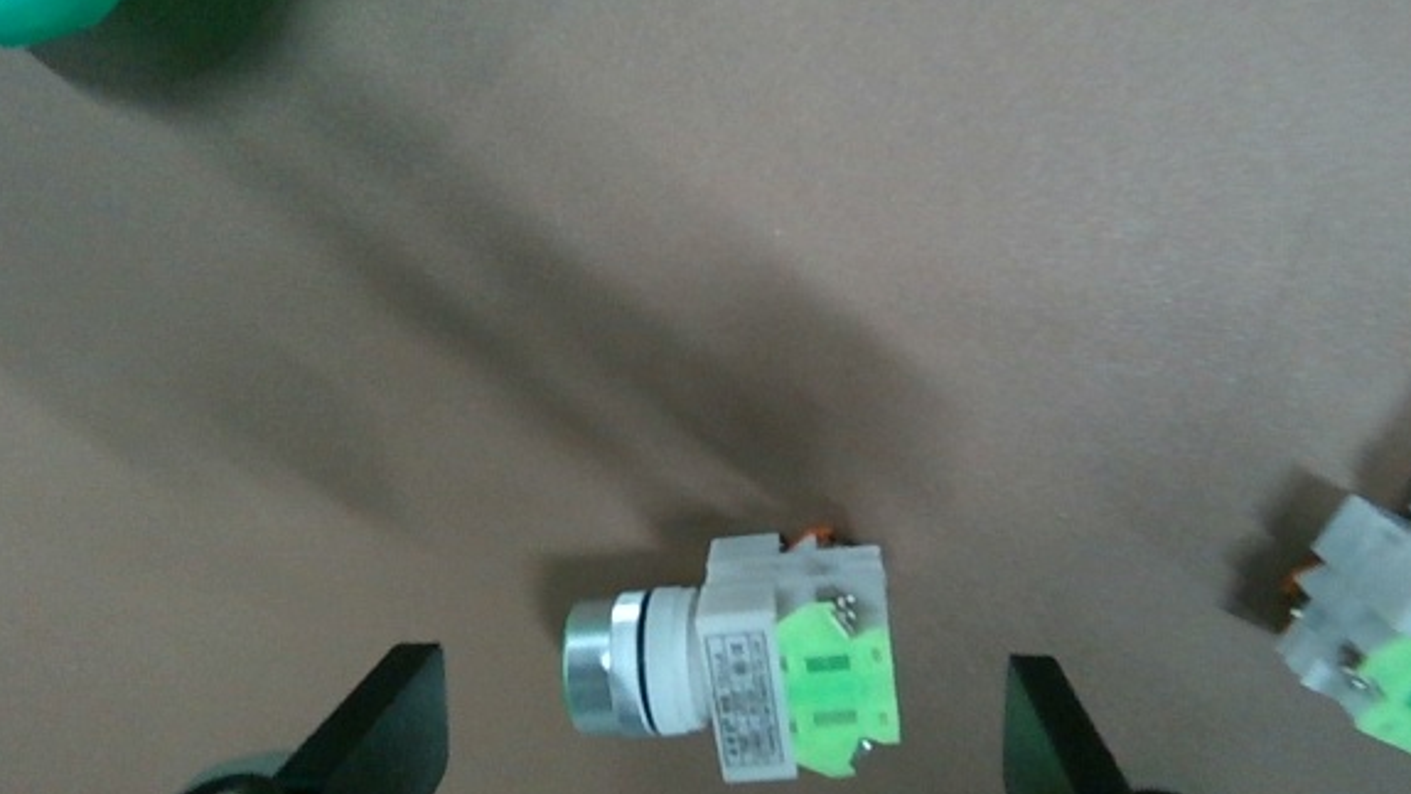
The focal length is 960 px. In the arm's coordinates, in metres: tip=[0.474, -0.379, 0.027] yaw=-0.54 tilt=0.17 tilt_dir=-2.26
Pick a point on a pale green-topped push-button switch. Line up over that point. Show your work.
Pale green-topped push-button switch: pixel (731, 669)
Going straight down, the gripper lands at: (731, 679)
Error right in the picture: about 0.000 m
Error up in the picture: about 0.001 m
Picture right, in the arm's axes = (cos(yaw), sin(yaw)) = (cos(-0.54), sin(-0.54)) = (0.858, -0.514)
Picture up, in the arm's axes = (-sin(yaw), cos(yaw)) = (0.514, 0.858)
Move = error right * picture right + error up * picture up = 0.000 * (0.858, -0.514) + 0.001 * (0.514, 0.858) = (0.001, 0.001) m
Goal = tip + move = (0.474, -0.379) + (0.001, 0.001) = (0.475, -0.378) m
Length of the move = sqrt(0.001^2 + 0.001^2) = 0.001 m
Lined up before moving (within 0.02 m)? 0.001 < 0.02, so yes
